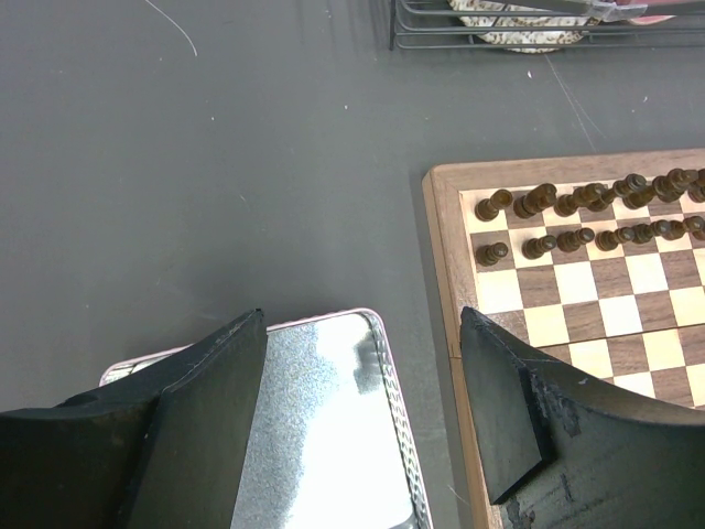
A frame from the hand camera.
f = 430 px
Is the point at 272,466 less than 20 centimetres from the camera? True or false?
false
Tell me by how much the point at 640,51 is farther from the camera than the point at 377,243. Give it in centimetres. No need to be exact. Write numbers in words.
seven centimetres
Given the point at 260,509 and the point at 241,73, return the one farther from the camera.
the point at 241,73
